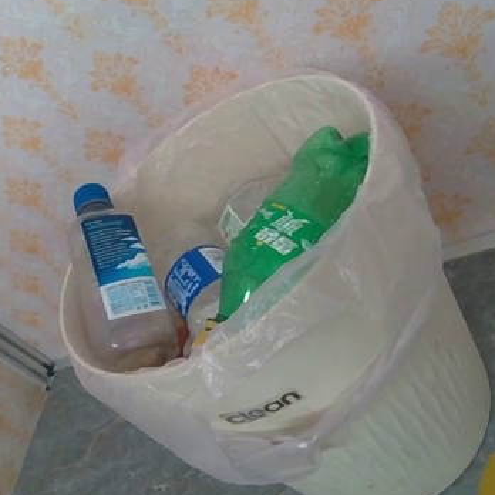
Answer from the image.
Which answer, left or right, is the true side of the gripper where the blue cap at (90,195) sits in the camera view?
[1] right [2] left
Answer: [2] left
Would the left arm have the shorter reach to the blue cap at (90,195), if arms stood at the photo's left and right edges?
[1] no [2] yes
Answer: [2] yes
